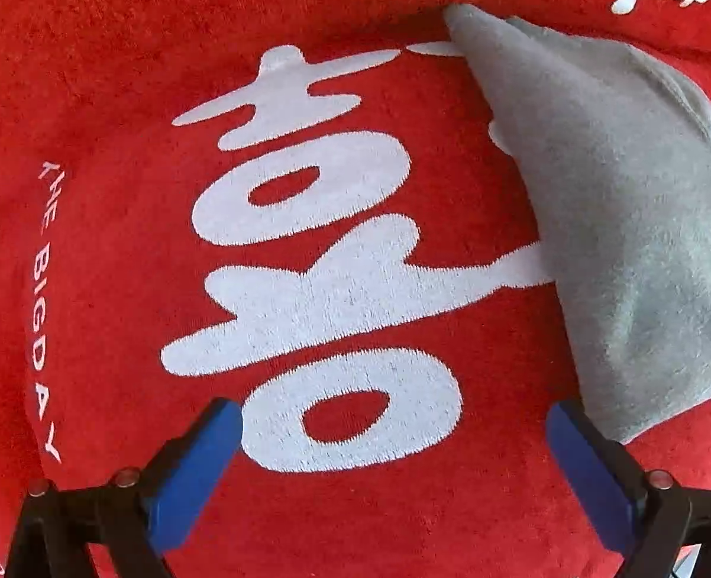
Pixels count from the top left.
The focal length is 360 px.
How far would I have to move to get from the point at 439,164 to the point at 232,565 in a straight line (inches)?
Best guess: 10.8 inches.
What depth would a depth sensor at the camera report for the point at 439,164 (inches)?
Depth: 8.0 inches.
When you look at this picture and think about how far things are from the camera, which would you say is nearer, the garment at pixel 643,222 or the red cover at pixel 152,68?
The garment is the nearer one.
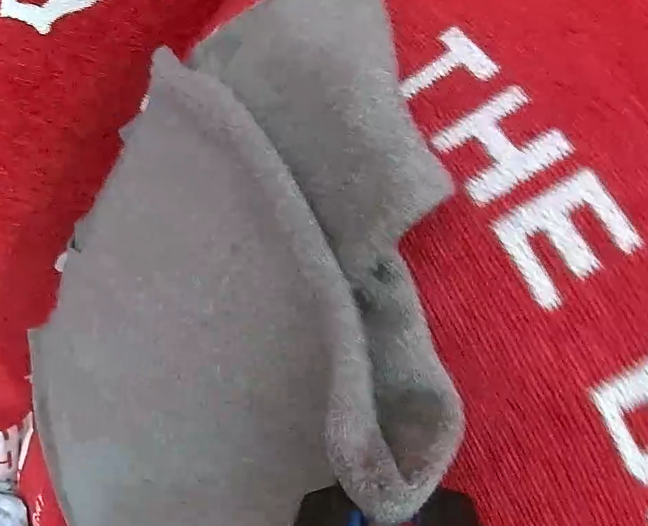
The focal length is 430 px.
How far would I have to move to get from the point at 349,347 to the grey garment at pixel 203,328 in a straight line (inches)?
Best guess: 2.9 inches.
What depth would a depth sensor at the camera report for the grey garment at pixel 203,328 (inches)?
Depth: 6.7 inches.
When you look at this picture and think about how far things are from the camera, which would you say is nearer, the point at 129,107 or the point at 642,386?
The point at 642,386 is the nearer one.
